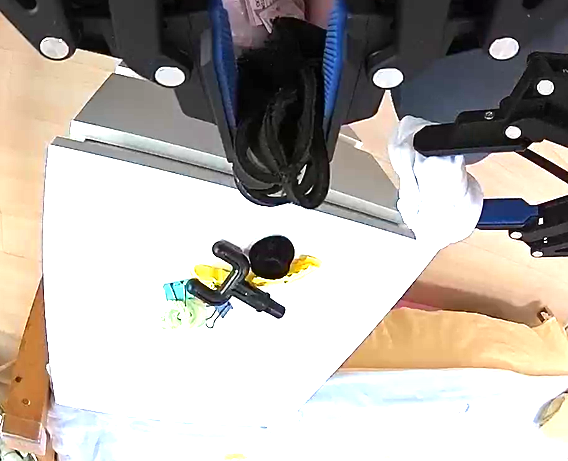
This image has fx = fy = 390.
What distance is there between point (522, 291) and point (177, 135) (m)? 1.53
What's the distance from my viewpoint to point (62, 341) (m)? 0.34
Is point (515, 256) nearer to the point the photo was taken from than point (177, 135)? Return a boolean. false
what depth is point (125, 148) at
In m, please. 0.27
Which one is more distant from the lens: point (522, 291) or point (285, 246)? point (522, 291)
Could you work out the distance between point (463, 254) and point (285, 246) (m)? 1.00
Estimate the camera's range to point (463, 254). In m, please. 1.13
